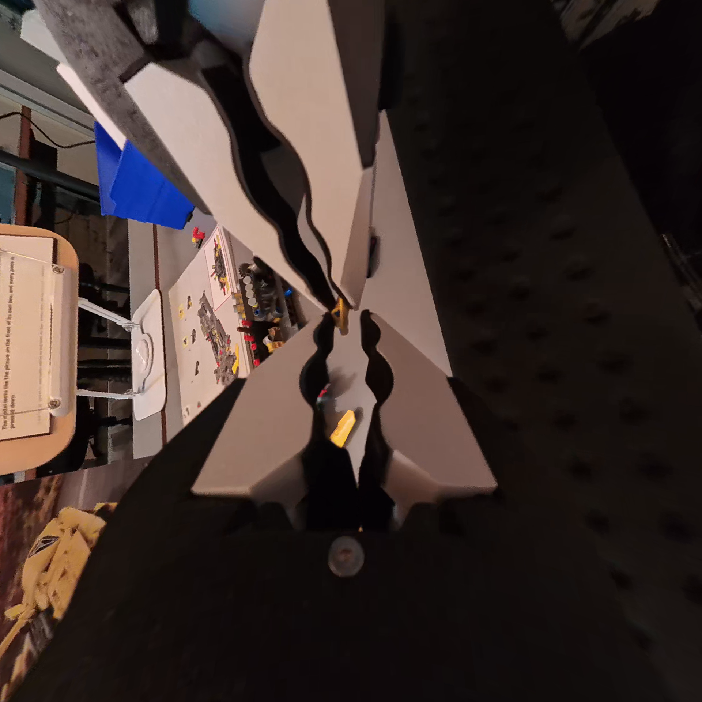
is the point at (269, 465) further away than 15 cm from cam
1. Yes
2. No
2
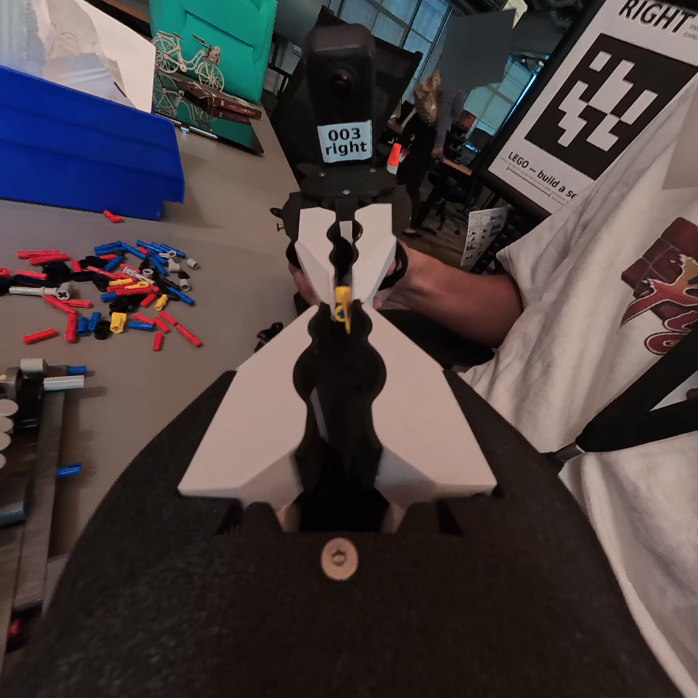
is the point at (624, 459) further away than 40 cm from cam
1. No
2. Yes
1
